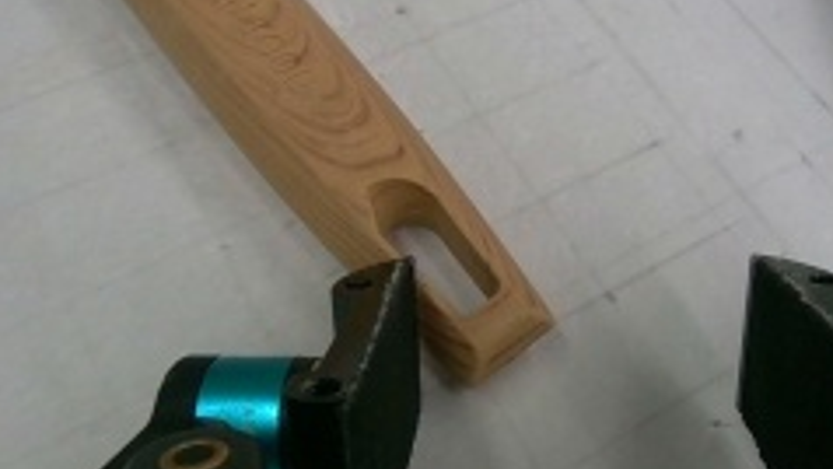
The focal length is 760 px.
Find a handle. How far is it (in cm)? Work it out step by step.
Pixel: (299, 106)
Opposite edges: (239, 146), (349, 53)
Apparent size = sqrt((349 - 239)**2 + (146 - 53)**2) = 144 px
True size ~ 2.2 cm
Depth = focal length * true size / apparent size = 760 * 2.2 / 144 = 11.6 cm
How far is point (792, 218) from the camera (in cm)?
12.6
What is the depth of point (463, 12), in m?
0.14
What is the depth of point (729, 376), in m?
0.11
